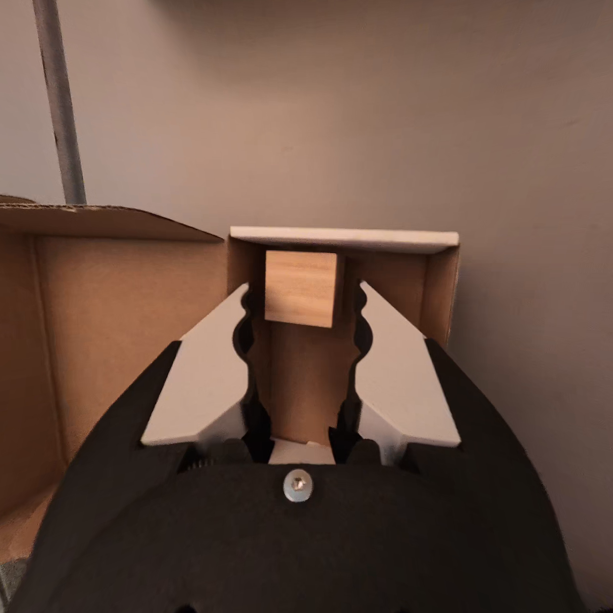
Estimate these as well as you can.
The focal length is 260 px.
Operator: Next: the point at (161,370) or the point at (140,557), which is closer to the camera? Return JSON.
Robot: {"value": "point at (140,557)"}
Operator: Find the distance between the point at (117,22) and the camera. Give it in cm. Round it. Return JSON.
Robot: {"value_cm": 18}
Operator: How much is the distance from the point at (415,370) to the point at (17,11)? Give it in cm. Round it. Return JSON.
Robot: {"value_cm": 38}
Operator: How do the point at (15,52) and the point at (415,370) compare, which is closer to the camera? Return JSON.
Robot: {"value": "point at (415,370)"}
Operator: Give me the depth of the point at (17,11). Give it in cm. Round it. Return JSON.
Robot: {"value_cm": 20}
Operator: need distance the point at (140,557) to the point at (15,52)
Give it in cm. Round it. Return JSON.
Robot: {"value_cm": 37}
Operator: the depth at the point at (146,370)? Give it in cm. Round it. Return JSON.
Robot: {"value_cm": 8}
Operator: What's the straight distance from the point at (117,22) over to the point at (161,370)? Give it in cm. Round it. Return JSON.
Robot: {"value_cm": 26}
